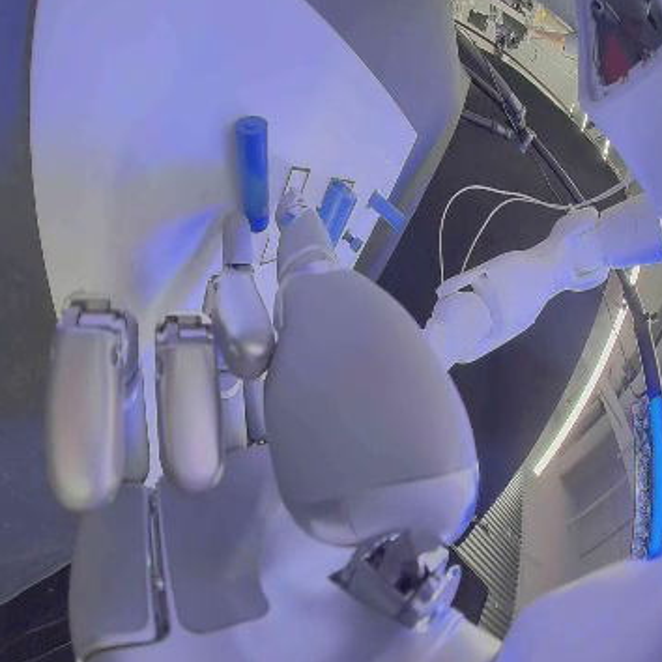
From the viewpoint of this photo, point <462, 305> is 36.5cm away.
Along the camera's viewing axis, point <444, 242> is 68.9cm out.
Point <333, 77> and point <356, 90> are 3.1cm apart.
